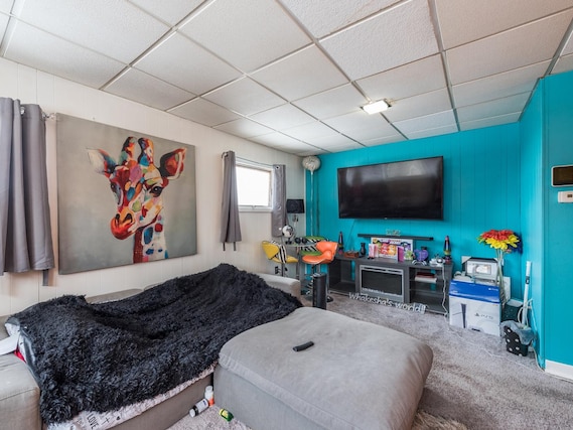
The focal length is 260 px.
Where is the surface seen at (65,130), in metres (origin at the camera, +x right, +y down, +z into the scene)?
(-1.80, -0.69, 2.06)

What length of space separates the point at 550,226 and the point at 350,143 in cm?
263

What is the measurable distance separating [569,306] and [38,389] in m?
3.42

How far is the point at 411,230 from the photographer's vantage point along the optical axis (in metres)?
4.04

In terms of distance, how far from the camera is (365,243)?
4408mm

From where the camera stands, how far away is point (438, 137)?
3828mm

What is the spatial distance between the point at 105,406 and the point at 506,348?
319 centimetres

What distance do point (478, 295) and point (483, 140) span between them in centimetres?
207

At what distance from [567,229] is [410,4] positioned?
208cm

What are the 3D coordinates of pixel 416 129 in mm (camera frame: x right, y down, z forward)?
(1755, -1157, 3494)

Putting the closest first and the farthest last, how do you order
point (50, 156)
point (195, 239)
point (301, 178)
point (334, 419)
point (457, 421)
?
point (334, 419) → point (457, 421) → point (50, 156) → point (195, 239) → point (301, 178)

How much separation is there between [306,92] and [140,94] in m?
1.55

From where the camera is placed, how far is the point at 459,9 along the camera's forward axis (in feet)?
4.67

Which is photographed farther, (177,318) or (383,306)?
(383,306)

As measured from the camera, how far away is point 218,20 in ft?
4.88

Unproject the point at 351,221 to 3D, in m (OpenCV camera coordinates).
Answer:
(1.16, 0.11, 4.58)

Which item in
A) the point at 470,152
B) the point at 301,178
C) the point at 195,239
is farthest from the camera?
the point at 301,178

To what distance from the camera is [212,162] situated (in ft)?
10.8

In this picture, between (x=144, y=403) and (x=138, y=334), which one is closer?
(x=144, y=403)

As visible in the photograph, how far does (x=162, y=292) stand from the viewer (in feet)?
7.83

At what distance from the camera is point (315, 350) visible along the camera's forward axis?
1.60m

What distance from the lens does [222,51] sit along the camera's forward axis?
5.80 feet

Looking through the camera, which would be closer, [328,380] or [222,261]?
[328,380]
